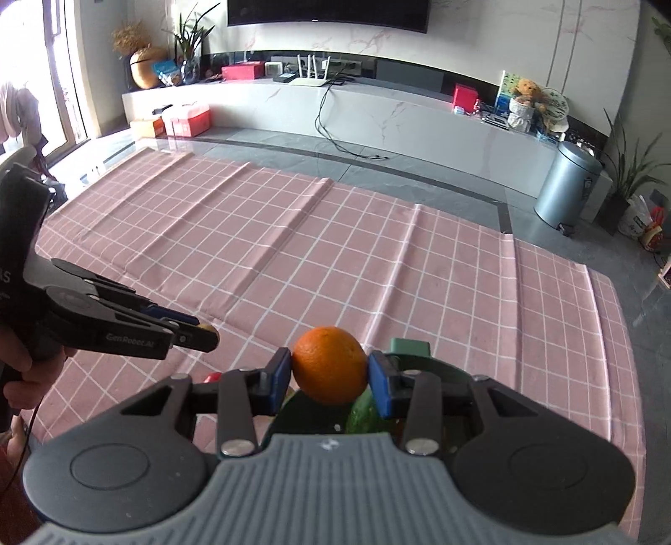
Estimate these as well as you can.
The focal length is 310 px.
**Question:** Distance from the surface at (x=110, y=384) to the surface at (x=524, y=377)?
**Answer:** Approximately 0.47 metres.

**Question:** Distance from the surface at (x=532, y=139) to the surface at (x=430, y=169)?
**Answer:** Approximately 0.58 metres.

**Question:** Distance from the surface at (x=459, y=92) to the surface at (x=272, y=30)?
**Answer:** Approximately 1.18 metres.

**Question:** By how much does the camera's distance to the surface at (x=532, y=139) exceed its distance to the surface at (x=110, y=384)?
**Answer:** About 0.95 metres further away.

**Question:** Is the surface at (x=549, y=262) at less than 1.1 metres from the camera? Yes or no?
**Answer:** Yes

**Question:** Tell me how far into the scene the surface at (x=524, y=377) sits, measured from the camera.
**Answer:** Somewhere near 0.30 metres.

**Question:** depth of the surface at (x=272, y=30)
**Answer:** I'd say 1.45 metres.

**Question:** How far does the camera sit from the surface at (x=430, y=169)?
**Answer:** Looks like 1.49 metres.

